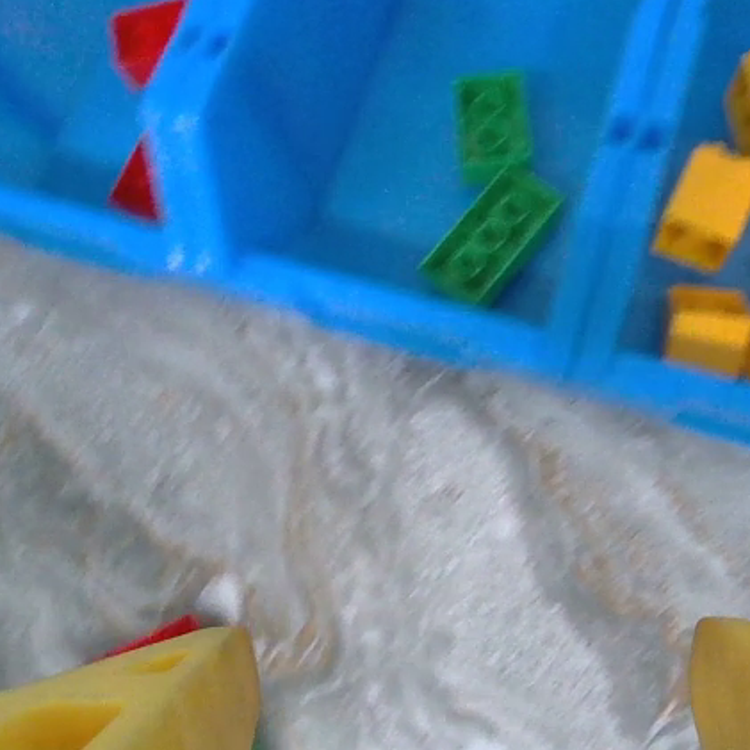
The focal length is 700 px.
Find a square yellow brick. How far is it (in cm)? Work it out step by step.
Position in the image: (706, 339)
Edge pixels: (669, 334), (748, 347)
Size in the image = sqrt((748 - 669)^2 + (347 - 334)^2) = 80 px
True size ≈ 3.2 cm
Distance = focal length * true size / size in the image = 700 * 3.2 / 80 = 28.0 cm
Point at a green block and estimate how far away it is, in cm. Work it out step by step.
Position in the image: (508, 223)
Edge pixels: (468, 214), (524, 263)
Size in the image = sqrt((524 - 468)^2 + (263 - 214)^2) = 74 px
True size ≈ 3.5 cm
Distance = focal length * true size / size in the image = 700 * 3.5 / 74 = 33.1 cm
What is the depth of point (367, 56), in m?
0.347
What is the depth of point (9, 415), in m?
0.332
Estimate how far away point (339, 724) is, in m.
0.288
